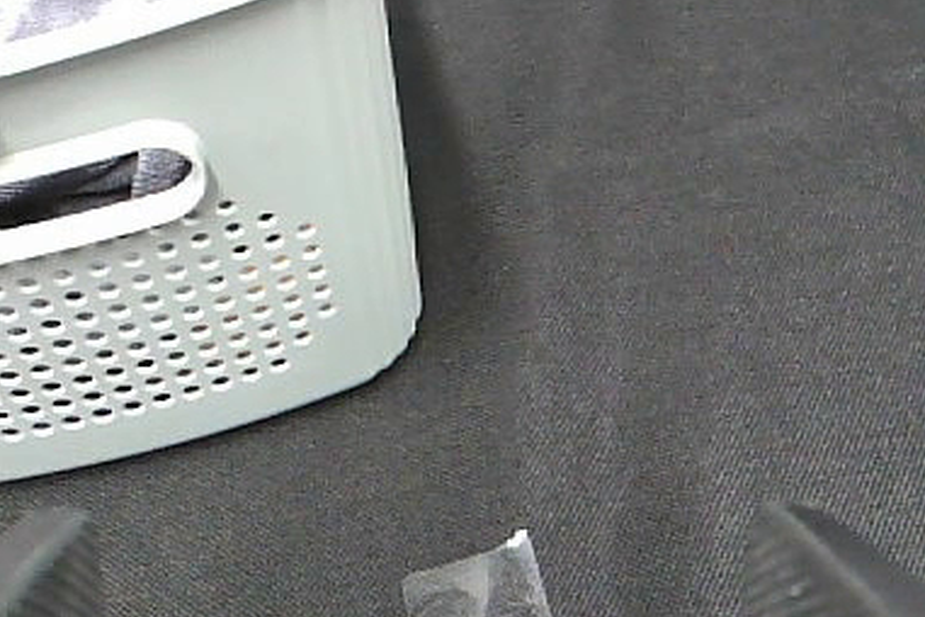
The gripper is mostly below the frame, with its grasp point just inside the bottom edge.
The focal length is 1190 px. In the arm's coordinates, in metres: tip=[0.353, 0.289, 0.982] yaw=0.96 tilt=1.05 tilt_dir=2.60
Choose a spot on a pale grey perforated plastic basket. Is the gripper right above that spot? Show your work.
Pale grey perforated plastic basket: pixel (205, 307)
Spot straight below the gripper: below the image
Offset right in the image ≈ -0.082 m
Offset up in the image ≈ 0.172 m
Image right, in the arm's axes = (cos(yaw), sin(yaw)) = (cos(0.96), sin(0.96)) = (0.574, 0.819)
Image up, in the arm's axes = (-sin(yaw), cos(yaw)) = (-0.819, 0.574)
Move = offset right * image right + offset up * image up = -0.082 * (0.574, 0.819) + 0.172 * (-0.819, 0.574) = (-0.188, 0.032) m
New position = tip + move = (0.353, 0.289) + (-0.188, 0.032) = (0.165, 0.321) m
Length of the move = sqrt((-0.188)^2 + 0.032^2) = 0.191 m
Lined up (within 0.02 m)? 0.191 >= 0.02, so no
